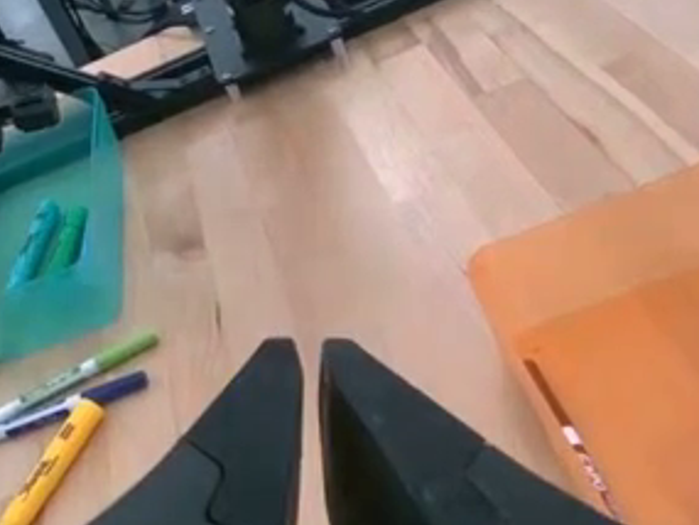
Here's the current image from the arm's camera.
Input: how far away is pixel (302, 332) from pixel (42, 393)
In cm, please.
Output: Taking depth into account, pixel (42, 393) and pixel (302, 332) are 19.3 centimetres apart.
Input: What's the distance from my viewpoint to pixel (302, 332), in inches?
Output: Along the camera's viewing axis, pixel (302, 332) is 20.8 inches out.
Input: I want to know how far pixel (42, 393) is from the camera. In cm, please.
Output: Measured from the camera, pixel (42, 393) is 54.8 centimetres away.
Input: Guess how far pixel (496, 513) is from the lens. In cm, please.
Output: The estimated depth of pixel (496, 513) from the camera is 6.4 centimetres.
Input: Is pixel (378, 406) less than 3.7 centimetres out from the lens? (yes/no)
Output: No
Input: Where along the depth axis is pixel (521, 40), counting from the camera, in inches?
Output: Looking through the camera, pixel (521, 40) is about 27.2 inches away.
